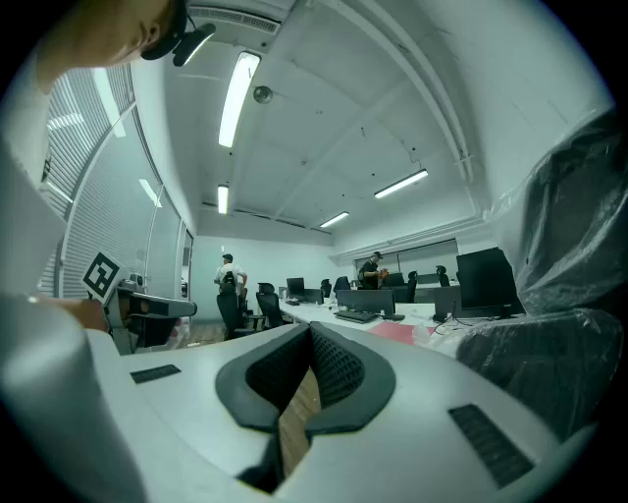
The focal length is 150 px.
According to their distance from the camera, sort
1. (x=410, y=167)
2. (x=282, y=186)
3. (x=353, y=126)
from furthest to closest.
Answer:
(x=282, y=186)
(x=410, y=167)
(x=353, y=126)

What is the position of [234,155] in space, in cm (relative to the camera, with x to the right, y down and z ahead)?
(-164.8, -195.8, 261.4)

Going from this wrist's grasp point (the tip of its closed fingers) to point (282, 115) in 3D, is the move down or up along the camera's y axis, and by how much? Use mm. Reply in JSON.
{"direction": "up", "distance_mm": 2165}

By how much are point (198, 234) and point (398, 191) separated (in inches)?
228.72

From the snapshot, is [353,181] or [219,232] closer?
[353,181]

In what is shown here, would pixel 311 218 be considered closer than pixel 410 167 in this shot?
No

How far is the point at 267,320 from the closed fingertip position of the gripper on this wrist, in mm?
2285

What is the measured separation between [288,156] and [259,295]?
8.791 feet

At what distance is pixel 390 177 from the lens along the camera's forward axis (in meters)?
3.177

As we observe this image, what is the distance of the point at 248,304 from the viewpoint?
156.85 inches

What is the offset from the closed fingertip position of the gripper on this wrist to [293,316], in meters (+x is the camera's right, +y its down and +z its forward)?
(-0.213, 0.758, 1.560)

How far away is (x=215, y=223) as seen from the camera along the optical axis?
4033 millimetres

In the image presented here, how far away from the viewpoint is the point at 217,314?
342.8 cm

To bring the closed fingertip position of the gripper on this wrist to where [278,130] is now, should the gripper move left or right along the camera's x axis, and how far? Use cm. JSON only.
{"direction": "left", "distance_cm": 58.1}

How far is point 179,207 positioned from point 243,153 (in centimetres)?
163.0

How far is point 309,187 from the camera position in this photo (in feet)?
12.094

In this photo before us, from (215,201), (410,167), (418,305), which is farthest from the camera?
(215,201)

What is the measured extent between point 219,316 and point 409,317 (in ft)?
14.111

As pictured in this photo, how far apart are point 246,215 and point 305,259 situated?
2597mm

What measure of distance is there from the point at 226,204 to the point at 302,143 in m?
2.066

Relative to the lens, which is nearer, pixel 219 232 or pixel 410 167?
pixel 410 167

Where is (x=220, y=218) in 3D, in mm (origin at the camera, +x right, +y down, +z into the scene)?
(-2873, -940, 4157)

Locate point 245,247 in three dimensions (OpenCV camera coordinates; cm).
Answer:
(-207.4, -5.0, 439.6)

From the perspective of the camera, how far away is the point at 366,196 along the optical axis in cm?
405.1

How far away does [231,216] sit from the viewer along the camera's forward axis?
4.367 metres

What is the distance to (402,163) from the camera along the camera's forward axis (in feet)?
8.827

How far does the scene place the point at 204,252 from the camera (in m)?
3.662
